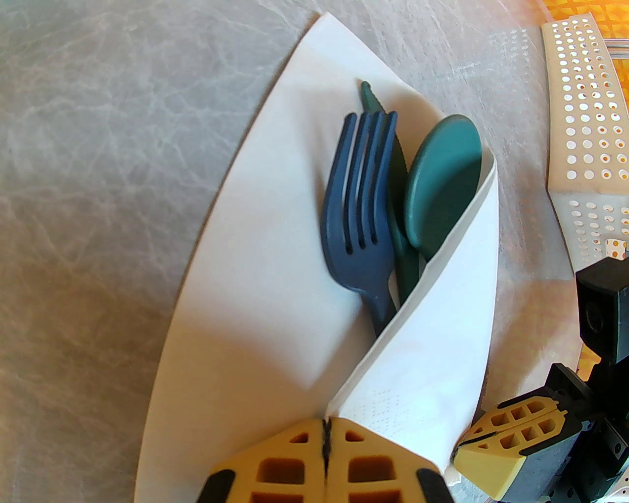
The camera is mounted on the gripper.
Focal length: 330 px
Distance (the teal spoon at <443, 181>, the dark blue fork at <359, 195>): 2.8cm
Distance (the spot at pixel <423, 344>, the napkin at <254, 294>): 5.4cm
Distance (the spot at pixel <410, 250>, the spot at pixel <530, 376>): 22.5cm
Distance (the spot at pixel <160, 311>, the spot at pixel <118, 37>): 6.4cm
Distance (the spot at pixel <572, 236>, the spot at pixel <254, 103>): 28.1cm
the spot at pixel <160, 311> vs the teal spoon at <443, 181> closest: The spot at pixel <160, 311>
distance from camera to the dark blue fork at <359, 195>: 8.3cm
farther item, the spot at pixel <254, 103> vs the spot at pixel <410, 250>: The spot at pixel <410, 250>
